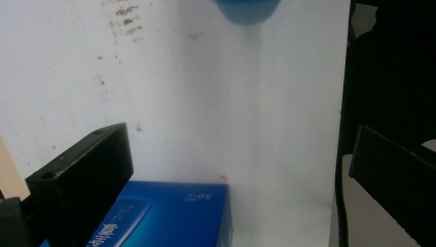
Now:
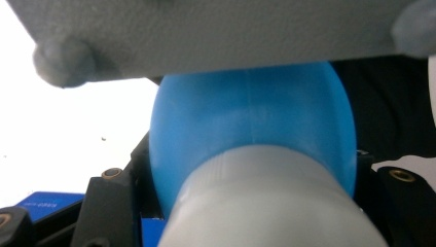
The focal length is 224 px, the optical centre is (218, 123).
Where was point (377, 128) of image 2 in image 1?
[399, 113]
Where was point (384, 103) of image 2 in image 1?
[405, 88]
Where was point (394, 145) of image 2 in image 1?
[417, 130]
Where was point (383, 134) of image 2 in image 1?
[405, 119]
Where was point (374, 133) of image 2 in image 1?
[396, 119]
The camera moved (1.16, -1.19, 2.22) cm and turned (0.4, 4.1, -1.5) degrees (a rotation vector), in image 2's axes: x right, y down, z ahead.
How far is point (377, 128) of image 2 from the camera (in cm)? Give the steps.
Same point in image 1: (399, 113)
Lens distortion: small
Corrected for the turn = (399, 113) rotated by (-0.4, -4.1, 1.5) degrees = (374, 119)
Disparity in y = 119 - 128 = -9 px, too small to triangulate
Depth by eye ≈ 31.9 cm
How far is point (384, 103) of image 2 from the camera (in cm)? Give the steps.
Same point in image 1: (405, 88)
Lens distortion: small
Corrected for the turn = (405, 88) rotated by (-0.4, -4.1, 1.5) degrees = (380, 96)
Disparity in y = 96 - 103 = -7 px, too small to triangulate
Depth by eye ≈ 30.9 cm
